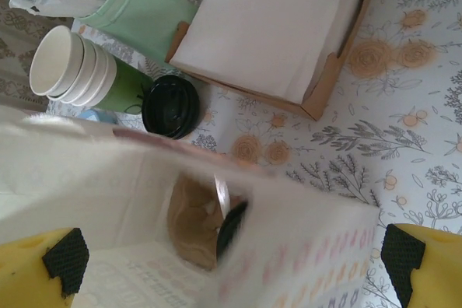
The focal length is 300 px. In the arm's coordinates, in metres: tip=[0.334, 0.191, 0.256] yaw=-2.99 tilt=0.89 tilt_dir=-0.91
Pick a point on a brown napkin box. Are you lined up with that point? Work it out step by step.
Brown napkin box: pixel (313, 106)
Where the gripper would land if it went straight down: (363, 223)
Error right in the picture ~ -0.027 m
Error up in the picture ~ 0.113 m
Picture right, in the arm's axes = (cos(yaw), sin(yaw)) = (cos(-2.99), sin(-2.99)) = (-0.989, -0.151)
Picture up, in the arm's axes = (-sin(yaw), cos(yaw)) = (0.151, -0.989)
Move = error right * picture right + error up * picture up = -0.027 * (-0.989, -0.151) + 0.113 * (0.151, -0.989) = (0.044, -0.108) m
Goal = tip + move = (0.334, 0.191) + (0.044, -0.108) = (0.378, 0.083) m
Length of the move = sqrt(0.044**2 + (-0.108)**2) = 0.117 m
Lined up (within 0.02 m)? 0.117 >= 0.02, so no
